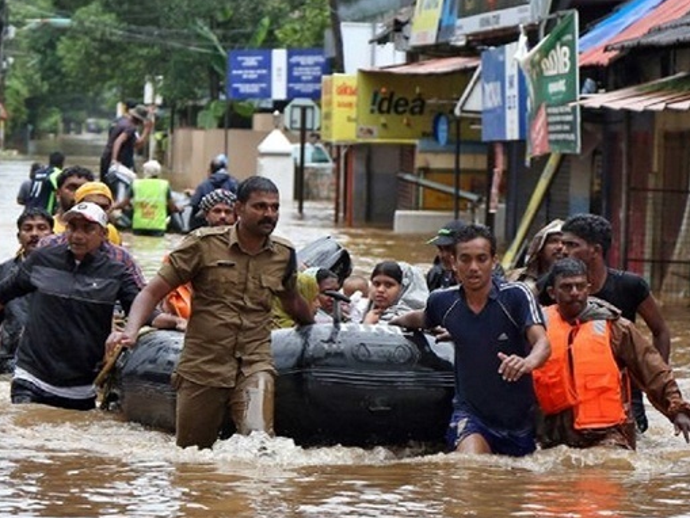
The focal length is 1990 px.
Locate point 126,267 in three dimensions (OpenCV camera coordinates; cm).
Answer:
(-117, 5, 1063)

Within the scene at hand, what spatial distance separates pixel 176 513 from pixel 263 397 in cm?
142

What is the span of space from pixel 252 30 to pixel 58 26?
7244 mm

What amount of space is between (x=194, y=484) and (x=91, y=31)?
183 ft

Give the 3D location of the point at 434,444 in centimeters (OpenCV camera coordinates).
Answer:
(47, 97, 1045)

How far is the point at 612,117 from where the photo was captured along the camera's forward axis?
76.8 ft

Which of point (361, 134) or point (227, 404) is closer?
point (227, 404)

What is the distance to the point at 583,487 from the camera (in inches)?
354

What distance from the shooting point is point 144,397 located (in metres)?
11.0

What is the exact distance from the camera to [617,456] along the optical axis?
9586mm

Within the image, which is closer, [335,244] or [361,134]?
[335,244]

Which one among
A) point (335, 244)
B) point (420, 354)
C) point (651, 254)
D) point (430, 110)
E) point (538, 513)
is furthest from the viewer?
point (430, 110)

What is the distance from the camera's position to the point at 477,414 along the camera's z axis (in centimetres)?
960

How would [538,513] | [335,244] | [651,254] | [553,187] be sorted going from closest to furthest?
1. [538,513]
2. [335,244]
3. [651,254]
4. [553,187]

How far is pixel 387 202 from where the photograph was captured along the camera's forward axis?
38806mm

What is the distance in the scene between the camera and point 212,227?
10.6m

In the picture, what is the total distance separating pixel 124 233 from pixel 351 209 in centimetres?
928

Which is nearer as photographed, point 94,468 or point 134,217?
point 94,468

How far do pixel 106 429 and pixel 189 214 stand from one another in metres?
18.4

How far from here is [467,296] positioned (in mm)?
9398

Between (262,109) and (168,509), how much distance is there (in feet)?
182

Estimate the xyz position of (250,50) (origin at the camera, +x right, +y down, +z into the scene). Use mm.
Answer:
(-2480, -5438, 51889)

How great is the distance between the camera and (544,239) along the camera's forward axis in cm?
1034
